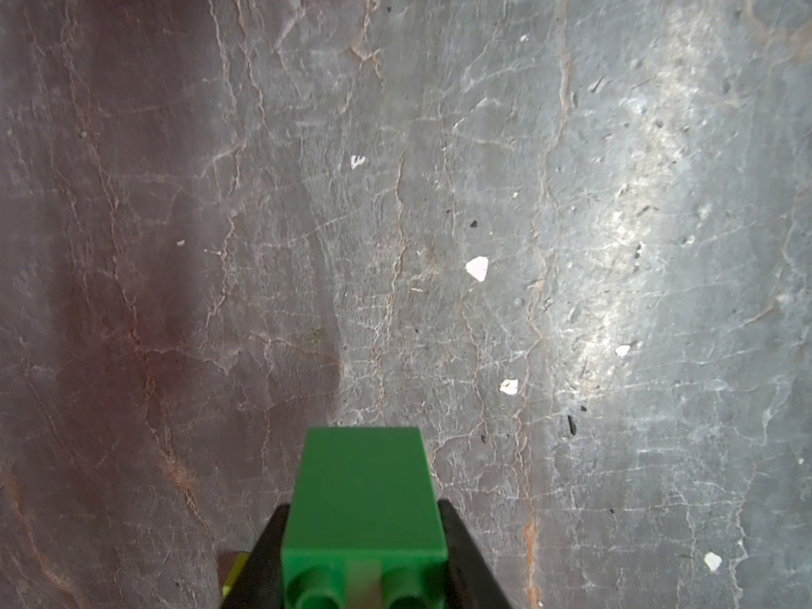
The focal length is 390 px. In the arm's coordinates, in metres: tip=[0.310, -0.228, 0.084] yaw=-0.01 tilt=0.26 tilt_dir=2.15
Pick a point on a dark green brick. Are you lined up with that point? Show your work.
Dark green brick: pixel (361, 485)
Going straight down, the gripper lands at: (363, 522)
Error right in the picture ≈ 0.000 m
Error up in the picture ≈ 0.015 m
Picture right, in the arm's axes = (cos(yaw), sin(yaw)) = (cos(-0.01), sin(-0.01)) = (1.000, -0.010)
Picture up, in the arm's axes = (-sin(yaw), cos(yaw)) = (0.010, 1.000)
Move = error right · picture right + error up · picture up = 0.000 · (1.000, -0.010) + 0.015 · (0.010, 1.000) = (0.000, 0.015) m
New position = tip + move = (0.310, -0.228) + (0.000, 0.015) = (0.310, -0.213) m
Length of the move = √(0.000² + 0.015²) = 0.015 m
Lined up (within 0.02 m)? 0.015 < 0.02, so yes
